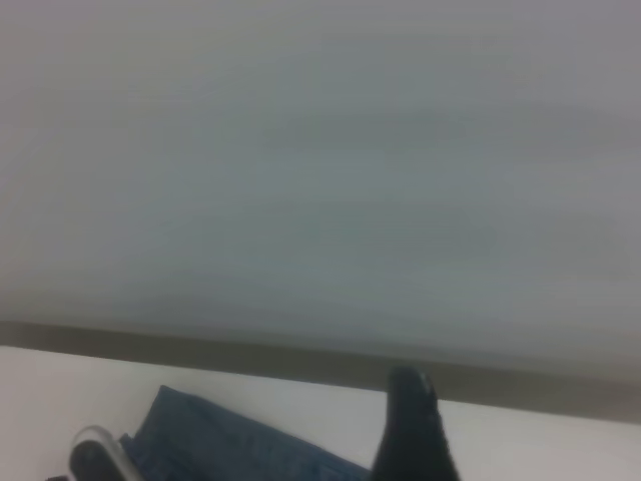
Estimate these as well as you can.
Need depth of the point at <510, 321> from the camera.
596 millimetres.
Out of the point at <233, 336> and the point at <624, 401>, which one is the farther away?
The point at <233, 336>.
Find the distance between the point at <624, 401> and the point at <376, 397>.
242 millimetres.
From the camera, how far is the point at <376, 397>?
607 millimetres.
